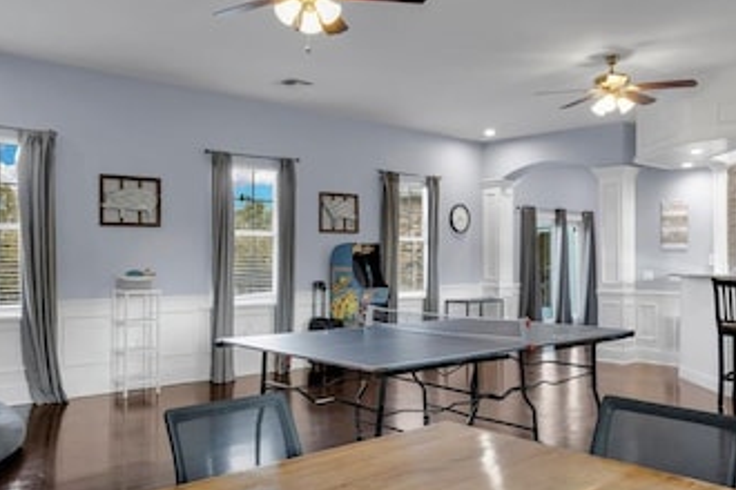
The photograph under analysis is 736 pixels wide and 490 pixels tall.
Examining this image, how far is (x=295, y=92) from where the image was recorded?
265 inches

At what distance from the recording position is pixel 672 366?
7798mm

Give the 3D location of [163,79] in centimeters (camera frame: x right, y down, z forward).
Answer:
(-190, -154, 621)

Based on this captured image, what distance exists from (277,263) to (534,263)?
390 centimetres

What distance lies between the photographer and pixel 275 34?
5.00 metres

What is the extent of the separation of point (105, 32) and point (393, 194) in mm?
4123

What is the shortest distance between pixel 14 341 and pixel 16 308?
0.96 feet

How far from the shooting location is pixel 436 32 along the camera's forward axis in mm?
4931

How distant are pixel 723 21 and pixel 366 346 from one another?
333 centimetres

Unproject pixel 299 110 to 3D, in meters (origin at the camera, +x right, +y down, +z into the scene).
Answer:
(-0.76, -1.50, 7.46)

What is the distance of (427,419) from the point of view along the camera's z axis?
442 cm

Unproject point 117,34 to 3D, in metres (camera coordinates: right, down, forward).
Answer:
(-1.87, -1.56, 4.96)

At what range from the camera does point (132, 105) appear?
618cm

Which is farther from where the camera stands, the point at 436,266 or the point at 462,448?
the point at 436,266

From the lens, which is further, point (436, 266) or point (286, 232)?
point (436, 266)

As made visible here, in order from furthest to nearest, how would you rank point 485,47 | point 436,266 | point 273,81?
point 436,266 → point 273,81 → point 485,47

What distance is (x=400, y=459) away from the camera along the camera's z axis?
1705 mm

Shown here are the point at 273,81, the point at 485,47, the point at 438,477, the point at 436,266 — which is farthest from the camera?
the point at 436,266

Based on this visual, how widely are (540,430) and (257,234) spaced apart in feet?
12.4

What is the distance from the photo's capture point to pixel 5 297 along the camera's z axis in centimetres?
557

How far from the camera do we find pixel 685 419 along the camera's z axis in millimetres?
1772

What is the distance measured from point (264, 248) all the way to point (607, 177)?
168 inches

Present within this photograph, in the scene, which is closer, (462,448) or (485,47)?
(462,448)
